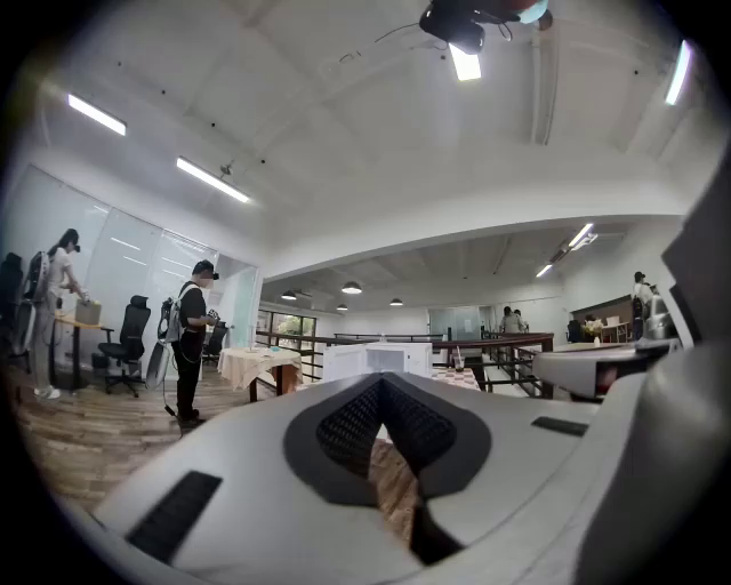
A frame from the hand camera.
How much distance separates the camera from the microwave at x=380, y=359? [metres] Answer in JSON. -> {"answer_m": 1.329}
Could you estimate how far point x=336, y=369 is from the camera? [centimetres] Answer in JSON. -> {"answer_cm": 89.5}
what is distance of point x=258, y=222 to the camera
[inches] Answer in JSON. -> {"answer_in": 120.2}
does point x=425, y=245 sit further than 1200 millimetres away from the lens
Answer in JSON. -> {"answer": true}
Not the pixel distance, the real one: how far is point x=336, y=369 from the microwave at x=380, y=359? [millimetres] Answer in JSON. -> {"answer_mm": 522}
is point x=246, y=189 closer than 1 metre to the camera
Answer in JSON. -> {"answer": false}
